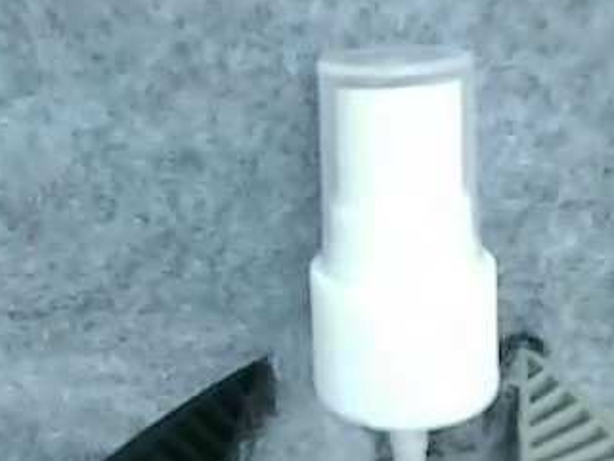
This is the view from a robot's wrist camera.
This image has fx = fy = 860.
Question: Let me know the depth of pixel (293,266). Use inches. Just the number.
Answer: 4.4

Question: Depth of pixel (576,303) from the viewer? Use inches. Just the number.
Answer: 4.4

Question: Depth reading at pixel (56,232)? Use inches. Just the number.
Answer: 4.4

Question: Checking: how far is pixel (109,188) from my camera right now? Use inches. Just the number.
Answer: 4.3

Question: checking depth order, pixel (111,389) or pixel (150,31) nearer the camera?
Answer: pixel (150,31)

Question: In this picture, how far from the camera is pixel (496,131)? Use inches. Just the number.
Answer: 4.1

